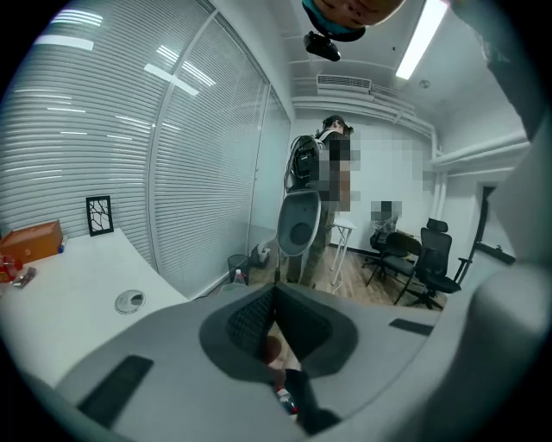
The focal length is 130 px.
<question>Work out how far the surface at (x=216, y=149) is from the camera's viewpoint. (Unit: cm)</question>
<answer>85.8cm</answer>
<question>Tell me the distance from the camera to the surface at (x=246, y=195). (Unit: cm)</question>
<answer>138.4cm</answer>
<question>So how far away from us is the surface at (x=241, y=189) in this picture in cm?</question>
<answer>129.1cm</answer>
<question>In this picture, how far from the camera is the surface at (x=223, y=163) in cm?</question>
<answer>97.0cm</answer>
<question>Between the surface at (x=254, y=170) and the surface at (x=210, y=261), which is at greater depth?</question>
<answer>the surface at (x=254, y=170)</answer>
